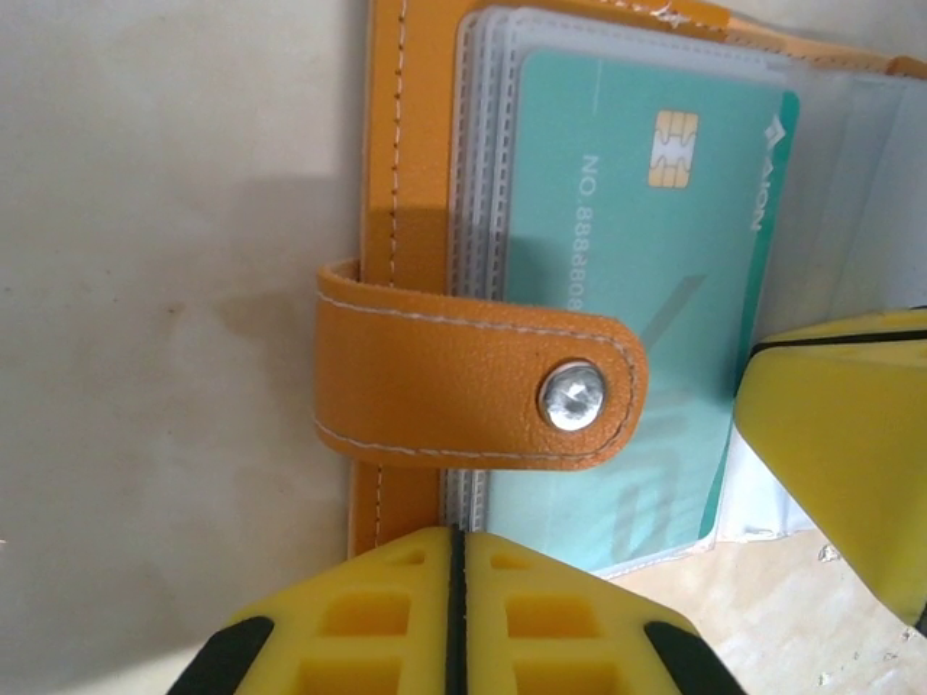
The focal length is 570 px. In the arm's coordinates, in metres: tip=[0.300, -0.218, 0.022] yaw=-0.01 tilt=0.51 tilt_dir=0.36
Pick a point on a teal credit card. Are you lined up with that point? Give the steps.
Teal credit card: pixel (638, 274)
Where the gripper would land: (436, 532)
Error right in the picture ≈ 0.029 m
Error up in the picture ≈ 0.045 m
Picture right, in the arm's axes = (cos(yaw), sin(yaw)) = (cos(-0.01), sin(-0.01)) = (1.000, -0.010)
Picture up, in the arm's axes = (-sin(yaw), cos(yaw)) = (0.010, 1.000)
Move = error right × picture right + error up × picture up = 0.029 × (1.000, -0.010) + 0.045 × (0.010, 1.000) = (0.029, 0.045) m
Goal = tip + move = (0.300, -0.218) + (0.029, 0.045) = (0.329, -0.173) m
Length of the move = √(0.029² + 0.045²) = 0.054 m
Lined up (within 0.02 m)? 0.054 ≥ 0.02, so no
